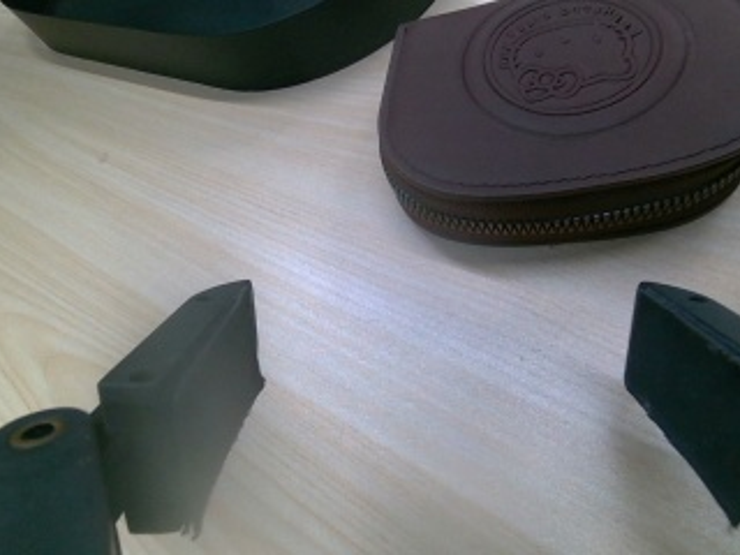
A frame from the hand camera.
What distance is the brown zip pouch at <588, 109> from the camera at, in centimeters? 12.8
Would you say the point at <327, 398> is behind the point at <8, 368>, depth-wise, from the camera's view? Yes or no? No.
Please tell me the depth of the point at <713, 225> as seen from the camera. Report lengths in centimeters. 13.0
How far back from the lens is the point at <262, 324>, in centimeters? 16.4
how much further back is the point at <382, 371> compared to the point at <586, 507>
Report lengths in centimeters. 3.2
What distance is the point at <317, 165> from the camera at, in centimeters? 18.9
From the brown zip pouch at <588, 109>, how far is the point at <262, 324>, in centimeters? 11.5
How much distance lies between the point at <586, 507> and the point at <713, 225>, point to point, in centimeters? 8.1
